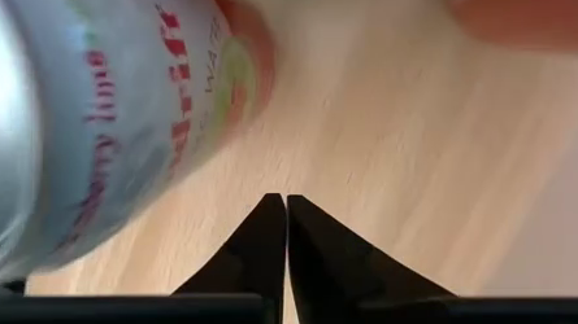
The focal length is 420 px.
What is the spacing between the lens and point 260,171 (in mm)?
176

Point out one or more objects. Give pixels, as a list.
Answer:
- pink can [20,109]

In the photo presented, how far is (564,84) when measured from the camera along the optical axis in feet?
0.50

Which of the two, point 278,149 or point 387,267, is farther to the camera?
point 278,149

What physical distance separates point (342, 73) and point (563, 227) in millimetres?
126

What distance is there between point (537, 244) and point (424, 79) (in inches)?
4.13

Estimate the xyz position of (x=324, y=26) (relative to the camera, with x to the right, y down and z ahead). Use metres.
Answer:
(0.013, -0.051, 0.156)

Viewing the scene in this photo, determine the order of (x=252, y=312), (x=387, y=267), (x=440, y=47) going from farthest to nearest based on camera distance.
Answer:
(x=440, y=47) > (x=387, y=267) > (x=252, y=312)

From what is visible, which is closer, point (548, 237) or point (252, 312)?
point (252, 312)

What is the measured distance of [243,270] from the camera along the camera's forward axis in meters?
0.07

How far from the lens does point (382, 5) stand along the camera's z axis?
15.2cm

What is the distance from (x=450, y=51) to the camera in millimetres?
153

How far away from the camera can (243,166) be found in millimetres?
177

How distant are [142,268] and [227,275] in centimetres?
14.3

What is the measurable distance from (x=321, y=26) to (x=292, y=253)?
0.10 meters

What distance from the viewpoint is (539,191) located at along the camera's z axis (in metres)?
0.20

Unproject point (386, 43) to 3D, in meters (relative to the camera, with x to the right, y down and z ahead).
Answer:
(0.035, -0.043, 0.155)

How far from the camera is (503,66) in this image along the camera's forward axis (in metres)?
0.15
